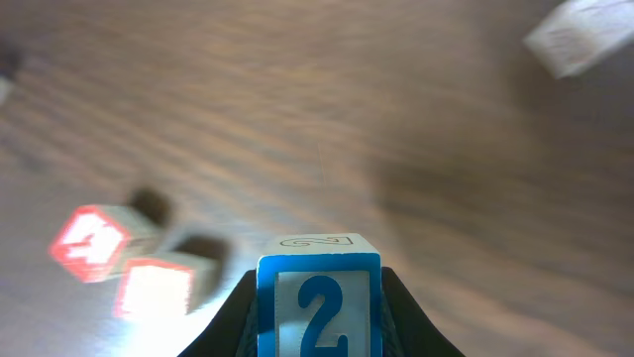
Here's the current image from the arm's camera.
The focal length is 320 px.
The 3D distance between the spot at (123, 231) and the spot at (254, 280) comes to 0.121 m.
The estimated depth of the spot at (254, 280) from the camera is 0.079 m.
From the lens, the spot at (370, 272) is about 0.076 m away.
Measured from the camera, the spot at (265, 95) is 0.196 m away.
